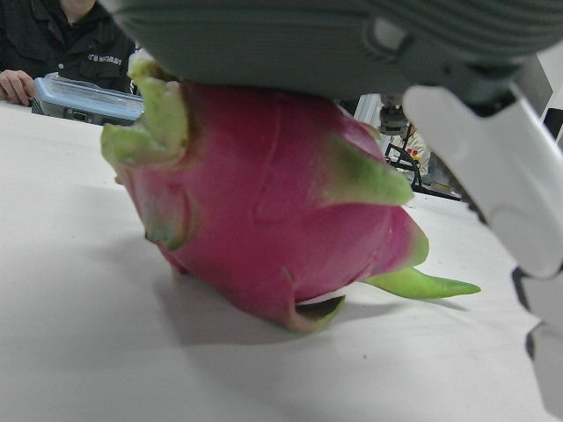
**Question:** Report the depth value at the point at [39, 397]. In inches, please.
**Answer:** 4.2 inches or so.

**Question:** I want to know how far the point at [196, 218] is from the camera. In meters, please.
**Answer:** Depth: 0.138 meters.

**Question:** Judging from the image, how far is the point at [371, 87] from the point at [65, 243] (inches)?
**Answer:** Best guess: 6.3 inches.

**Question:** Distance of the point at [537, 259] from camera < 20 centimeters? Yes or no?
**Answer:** yes

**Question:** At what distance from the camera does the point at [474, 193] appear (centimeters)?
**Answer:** About 7.9 centimeters.

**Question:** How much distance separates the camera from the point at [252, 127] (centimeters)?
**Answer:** I'd estimate 12.3 centimeters.

